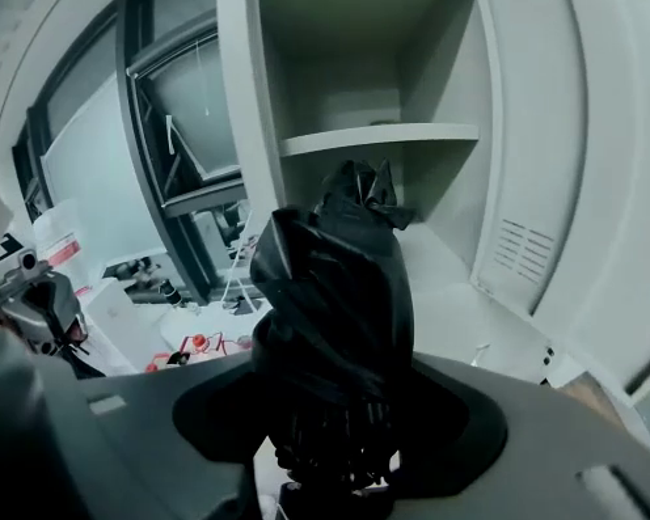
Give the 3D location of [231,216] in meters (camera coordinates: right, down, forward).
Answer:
(-0.637, -0.290, 1.271)

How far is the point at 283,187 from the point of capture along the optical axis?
212mm

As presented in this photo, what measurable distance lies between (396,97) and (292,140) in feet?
1.464

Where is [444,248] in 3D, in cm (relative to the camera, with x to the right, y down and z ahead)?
(22.5, -2.2, 33.4)

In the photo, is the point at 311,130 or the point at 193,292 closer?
the point at 311,130

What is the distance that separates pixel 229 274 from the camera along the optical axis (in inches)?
52.28

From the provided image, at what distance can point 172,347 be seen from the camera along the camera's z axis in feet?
3.184

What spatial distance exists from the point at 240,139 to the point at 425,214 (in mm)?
405

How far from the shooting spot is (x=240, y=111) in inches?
6.31

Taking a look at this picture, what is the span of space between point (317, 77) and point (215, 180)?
102.5 cm

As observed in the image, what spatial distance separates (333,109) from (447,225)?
41.1 cm

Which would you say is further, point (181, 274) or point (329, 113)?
point (181, 274)

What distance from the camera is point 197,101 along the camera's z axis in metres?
0.803

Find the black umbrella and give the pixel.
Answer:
(333, 282)

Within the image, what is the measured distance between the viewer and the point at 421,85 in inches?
11.69

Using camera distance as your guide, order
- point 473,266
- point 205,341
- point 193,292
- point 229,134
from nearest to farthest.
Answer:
1. point 473,266
2. point 205,341
3. point 229,134
4. point 193,292

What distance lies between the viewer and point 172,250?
101.9 cm

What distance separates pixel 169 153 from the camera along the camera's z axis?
91.9 centimetres

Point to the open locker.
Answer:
[366, 59]
